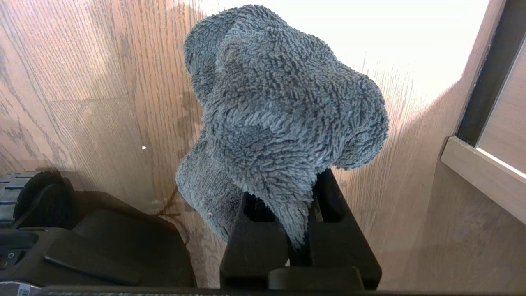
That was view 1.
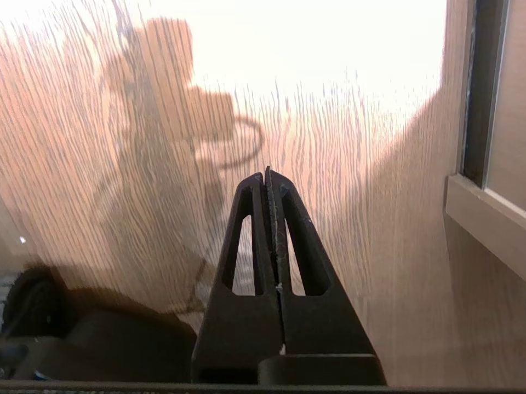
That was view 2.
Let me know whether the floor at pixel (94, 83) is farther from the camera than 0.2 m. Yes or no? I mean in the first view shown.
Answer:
yes
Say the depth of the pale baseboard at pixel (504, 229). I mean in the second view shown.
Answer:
about 0.389 m
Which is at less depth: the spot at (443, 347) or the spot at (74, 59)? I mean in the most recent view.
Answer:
the spot at (74, 59)
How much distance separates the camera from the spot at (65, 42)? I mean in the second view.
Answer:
about 0.382 m
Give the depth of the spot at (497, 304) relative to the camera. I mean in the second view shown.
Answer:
about 0.589 m
